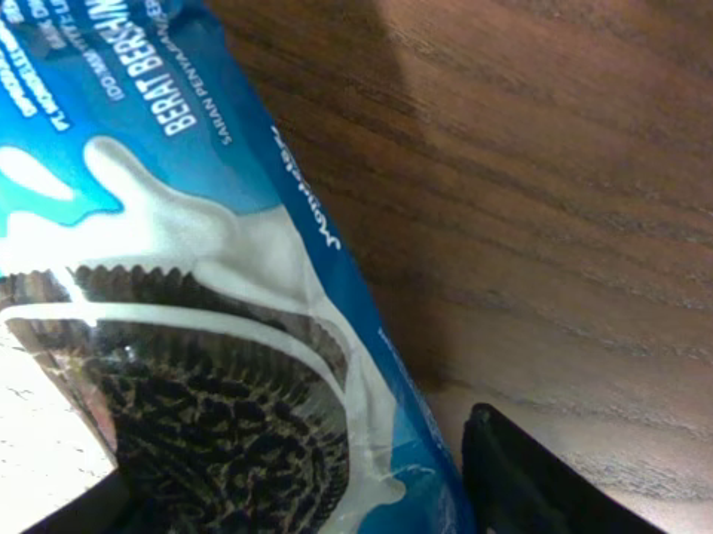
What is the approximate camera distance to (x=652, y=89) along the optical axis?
0.08 meters

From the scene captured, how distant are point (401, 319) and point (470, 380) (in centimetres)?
2.1

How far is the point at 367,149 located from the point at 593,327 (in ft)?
0.19

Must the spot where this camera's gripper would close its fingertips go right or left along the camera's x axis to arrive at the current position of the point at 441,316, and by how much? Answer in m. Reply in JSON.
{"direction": "right", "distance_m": 0.021}

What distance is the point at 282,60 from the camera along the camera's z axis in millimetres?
81

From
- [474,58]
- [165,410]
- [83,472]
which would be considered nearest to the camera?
[165,410]

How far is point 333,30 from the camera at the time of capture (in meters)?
0.08

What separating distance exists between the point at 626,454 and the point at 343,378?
84 mm

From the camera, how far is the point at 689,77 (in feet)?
0.27

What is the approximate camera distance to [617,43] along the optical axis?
0.08 m

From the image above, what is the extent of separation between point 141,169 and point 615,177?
0.265 feet

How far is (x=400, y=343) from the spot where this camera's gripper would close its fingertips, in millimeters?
23

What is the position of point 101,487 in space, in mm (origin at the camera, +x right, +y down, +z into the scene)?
(-33, 29, 61)

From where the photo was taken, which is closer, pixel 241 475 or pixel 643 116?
pixel 241 475

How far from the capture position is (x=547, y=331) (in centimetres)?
9.9

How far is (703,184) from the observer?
90mm

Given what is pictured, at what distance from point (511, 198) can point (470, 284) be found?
0.060 ft

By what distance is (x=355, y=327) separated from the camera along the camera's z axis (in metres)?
0.06

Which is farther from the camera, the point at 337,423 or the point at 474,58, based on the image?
the point at 474,58

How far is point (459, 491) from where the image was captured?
0.08 meters

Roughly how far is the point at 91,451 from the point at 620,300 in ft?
0.39

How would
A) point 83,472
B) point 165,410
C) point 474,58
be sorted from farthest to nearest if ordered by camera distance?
point 83,472
point 474,58
point 165,410

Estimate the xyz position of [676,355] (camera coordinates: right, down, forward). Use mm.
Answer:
(66, 18, 101)

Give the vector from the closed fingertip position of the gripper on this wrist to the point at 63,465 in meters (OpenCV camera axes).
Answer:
(-0.064, 0.011, 0.013)

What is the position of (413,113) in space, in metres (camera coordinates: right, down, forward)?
(0.010, -0.027, 0.084)
